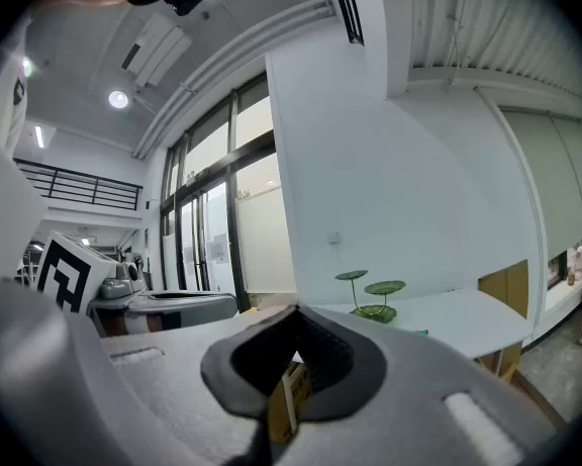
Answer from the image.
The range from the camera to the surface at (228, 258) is 201cm.
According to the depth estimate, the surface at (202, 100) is 248cm from the camera.
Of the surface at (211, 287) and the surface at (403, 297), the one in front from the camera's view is the surface at (403, 297).
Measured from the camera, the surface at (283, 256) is 168cm away.
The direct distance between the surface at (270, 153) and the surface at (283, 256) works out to 136cm.
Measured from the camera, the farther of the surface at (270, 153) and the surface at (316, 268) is the surface at (270, 153).
